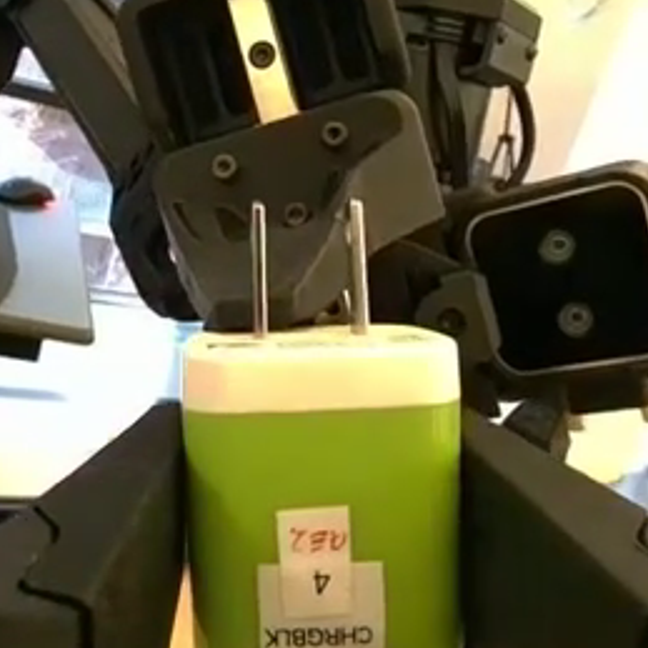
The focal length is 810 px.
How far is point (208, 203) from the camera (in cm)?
17.6
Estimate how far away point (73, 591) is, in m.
0.060
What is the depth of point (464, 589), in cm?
9.2
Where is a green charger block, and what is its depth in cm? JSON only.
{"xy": [324, 404], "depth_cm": 8.9}
